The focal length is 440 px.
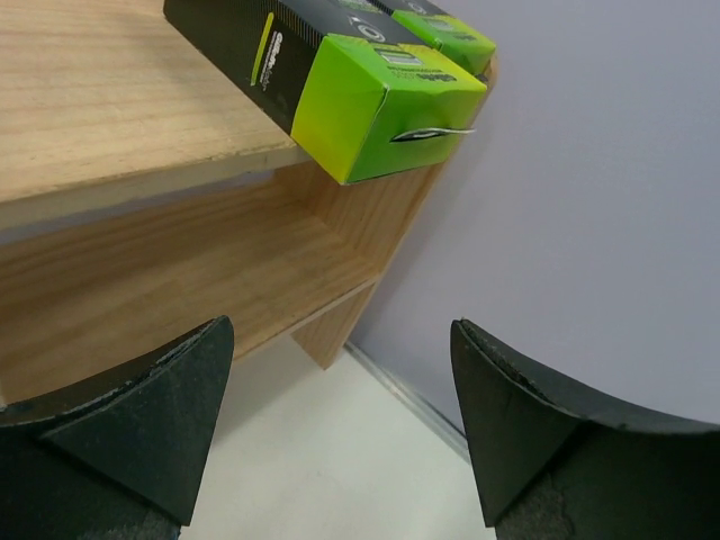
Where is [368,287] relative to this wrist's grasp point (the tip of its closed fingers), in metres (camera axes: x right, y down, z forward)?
(0.018, -0.002, 0.403)

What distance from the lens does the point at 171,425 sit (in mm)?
101

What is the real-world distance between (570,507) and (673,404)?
22.52 inches

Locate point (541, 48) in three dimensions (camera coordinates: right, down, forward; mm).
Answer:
(189, -232, 450)

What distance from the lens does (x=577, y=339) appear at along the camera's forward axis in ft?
1.812

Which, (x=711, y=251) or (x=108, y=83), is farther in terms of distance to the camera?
(x=711, y=251)

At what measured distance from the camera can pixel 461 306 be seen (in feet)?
2.094

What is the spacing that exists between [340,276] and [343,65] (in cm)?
31.7

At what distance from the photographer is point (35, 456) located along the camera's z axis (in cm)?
5.9

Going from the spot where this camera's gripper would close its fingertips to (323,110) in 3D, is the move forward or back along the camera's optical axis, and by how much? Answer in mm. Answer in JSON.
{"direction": "forward", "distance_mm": 68}

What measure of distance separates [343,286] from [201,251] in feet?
0.507

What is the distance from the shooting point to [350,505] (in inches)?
21.37

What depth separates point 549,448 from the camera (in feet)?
0.239

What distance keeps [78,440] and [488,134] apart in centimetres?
52.8

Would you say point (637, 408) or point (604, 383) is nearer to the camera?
point (637, 408)

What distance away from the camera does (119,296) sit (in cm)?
38.0

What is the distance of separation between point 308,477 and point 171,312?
29.0 centimetres

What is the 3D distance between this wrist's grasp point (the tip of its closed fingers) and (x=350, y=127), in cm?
10.6

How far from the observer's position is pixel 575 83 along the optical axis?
1.461 ft

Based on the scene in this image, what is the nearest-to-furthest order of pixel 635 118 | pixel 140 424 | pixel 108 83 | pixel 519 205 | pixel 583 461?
pixel 583 461 < pixel 140 424 < pixel 108 83 < pixel 635 118 < pixel 519 205

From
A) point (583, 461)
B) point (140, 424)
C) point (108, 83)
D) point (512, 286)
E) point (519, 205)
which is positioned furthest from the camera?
point (512, 286)

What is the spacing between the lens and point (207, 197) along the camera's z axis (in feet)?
1.687

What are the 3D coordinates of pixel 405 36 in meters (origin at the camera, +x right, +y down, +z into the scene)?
(0.029, -0.144, 0.265)

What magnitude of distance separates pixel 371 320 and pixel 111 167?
613 millimetres

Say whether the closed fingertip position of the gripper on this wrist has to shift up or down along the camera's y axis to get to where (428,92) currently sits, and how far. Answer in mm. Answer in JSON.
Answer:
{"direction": "up", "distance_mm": 106}

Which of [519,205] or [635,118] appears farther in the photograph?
[519,205]

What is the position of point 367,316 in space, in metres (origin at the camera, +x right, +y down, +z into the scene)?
(0.017, 0.071, 0.762)
